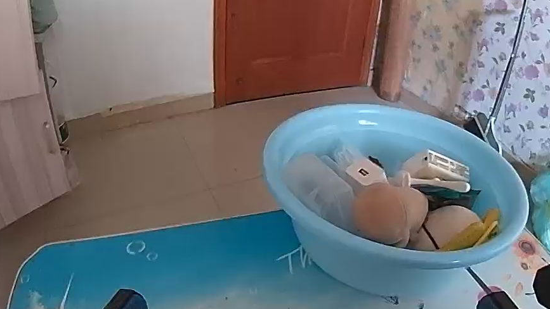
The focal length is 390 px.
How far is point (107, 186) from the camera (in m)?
1.265
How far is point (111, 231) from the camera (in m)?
1.100
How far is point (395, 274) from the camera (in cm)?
29.0
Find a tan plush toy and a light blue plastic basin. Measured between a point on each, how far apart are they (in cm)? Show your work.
Tan plush toy: at (387, 212), depth ≈ 26.5 cm
Light blue plastic basin: at (387, 132), depth ≈ 45.5 cm
Difference in the image plane ≈ 8.8 cm
Depth difference = 45.5 − 26.5 = 19.0 cm
Straight-line distance = √(difference in the image plane² + depth difference²) = √(8.8² + 19.0²) = 20.9 cm
